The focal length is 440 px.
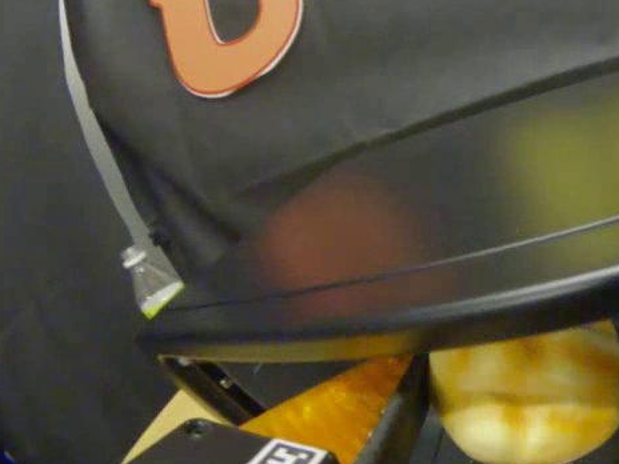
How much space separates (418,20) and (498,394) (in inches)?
18.46

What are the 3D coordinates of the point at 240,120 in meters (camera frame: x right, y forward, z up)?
(-0.110, 0.618, 0.173)

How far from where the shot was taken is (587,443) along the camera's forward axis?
0.09 m

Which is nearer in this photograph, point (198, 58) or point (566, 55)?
point (566, 55)

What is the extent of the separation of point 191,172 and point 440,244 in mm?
657

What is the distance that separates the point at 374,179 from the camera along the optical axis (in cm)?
21.7

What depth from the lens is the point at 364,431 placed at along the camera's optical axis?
0.10m

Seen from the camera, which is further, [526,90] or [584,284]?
[526,90]

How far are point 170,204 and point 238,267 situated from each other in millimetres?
661

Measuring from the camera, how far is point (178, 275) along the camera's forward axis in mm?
888

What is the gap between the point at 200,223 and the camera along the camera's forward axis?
76.2cm

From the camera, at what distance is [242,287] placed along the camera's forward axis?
16.4 centimetres

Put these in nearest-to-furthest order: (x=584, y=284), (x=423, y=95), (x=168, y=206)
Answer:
(x=584, y=284)
(x=423, y=95)
(x=168, y=206)

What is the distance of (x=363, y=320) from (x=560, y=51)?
1.378 feet

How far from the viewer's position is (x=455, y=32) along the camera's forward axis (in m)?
0.41

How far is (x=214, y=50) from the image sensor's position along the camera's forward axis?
2.013 ft

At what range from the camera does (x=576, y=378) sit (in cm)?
9.6

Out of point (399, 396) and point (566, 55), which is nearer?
point (399, 396)

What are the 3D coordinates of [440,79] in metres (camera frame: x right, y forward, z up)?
(0.135, 0.439, 0.193)

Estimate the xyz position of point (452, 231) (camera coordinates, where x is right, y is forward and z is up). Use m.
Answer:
(0.038, 0.112, 0.000)

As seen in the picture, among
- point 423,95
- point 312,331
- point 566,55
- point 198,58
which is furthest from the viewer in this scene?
point 198,58

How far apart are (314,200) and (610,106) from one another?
15.9 centimetres
